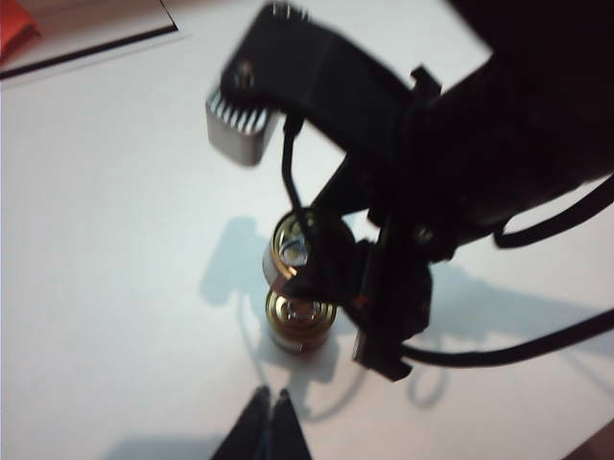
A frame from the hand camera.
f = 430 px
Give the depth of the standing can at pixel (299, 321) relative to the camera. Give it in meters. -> 0.299 m.
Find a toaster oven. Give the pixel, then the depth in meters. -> Not in this picture.
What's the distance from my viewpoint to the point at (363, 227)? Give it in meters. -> 0.406 m.
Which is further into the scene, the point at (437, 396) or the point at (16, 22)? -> The point at (16, 22).
